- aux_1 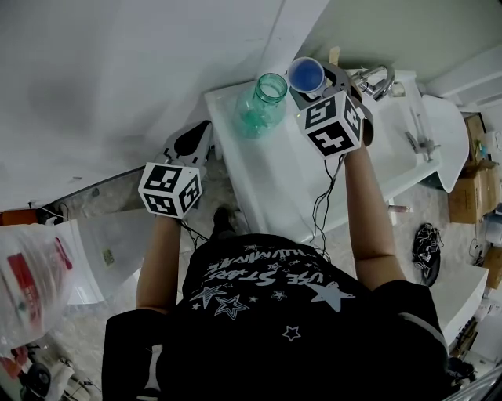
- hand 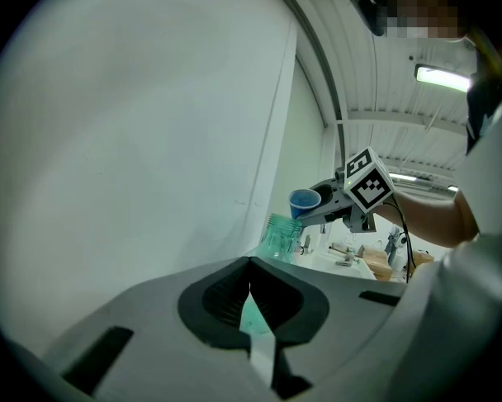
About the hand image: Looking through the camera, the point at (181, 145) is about 17.9cm away.
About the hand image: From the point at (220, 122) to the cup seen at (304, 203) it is 25.1cm.
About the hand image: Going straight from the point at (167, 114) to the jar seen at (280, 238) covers 27.9cm.
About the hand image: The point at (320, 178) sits 177.4cm from the camera.
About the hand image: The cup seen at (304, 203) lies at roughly 26.7cm from the camera.
